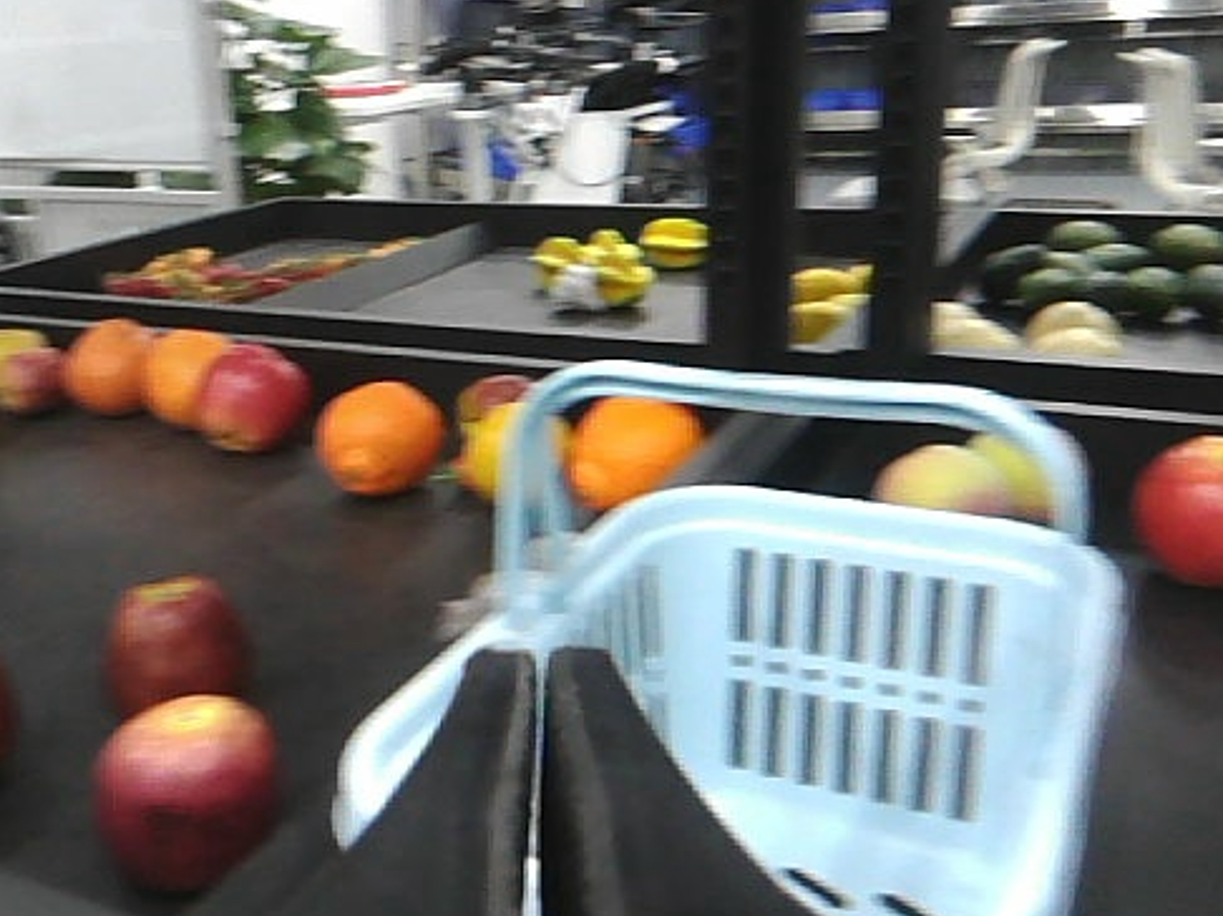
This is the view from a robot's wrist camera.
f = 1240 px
How wide is the dark red apple @ 187,771, so I know how far to open the claw? Use a full sentence. The span of the dark red apple @ 187,771 from edge to edge is 7.8 cm.
What is the true 3D distance from the basket @ 876,680 to the dark red apple @ 187,771? Use a full sentence. In the real scene, the basket @ 876,680 and the dark red apple @ 187,771 are separated by 29.4 cm, point to point.
Not the length, the width: how wide is the orange @ 378,431? Use a full sentence. The span of the orange @ 378,431 from edge to edge is 10.0 cm.
Which one is closer up, the dark red apple @ 187,771 or the orange @ 378,431? Use a full sentence. The dark red apple @ 187,771 and the orange @ 378,431 differ in depth, and the closer of them is the dark red apple.
camera to the basket @ 876,680 distance pls
Use a full sentence. The camera sees the basket @ 876,680 at a depth of 53.4 cm.
